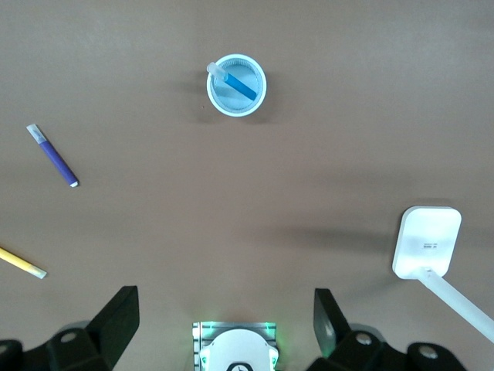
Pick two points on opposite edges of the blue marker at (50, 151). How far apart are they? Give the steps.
Real size: about 13.5 cm
Endpoints: (30, 125), (76, 185)
Size in the image = sqrt((76 - 30)^2 + (185 - 125)^2) = 76 px
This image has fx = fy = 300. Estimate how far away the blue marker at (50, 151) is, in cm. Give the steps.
Distance from the camera = focal length * real size / size in the image = 300 * 13.5 / 76 = 53.3 cm
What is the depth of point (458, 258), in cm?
66.0
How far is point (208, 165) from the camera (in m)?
0.584
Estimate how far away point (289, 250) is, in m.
0.644
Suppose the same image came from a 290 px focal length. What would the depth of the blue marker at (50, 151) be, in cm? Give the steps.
Distance from the camera = focal length * real size / size in the image = 290 * 13.5 / 76 = 51.5 cm
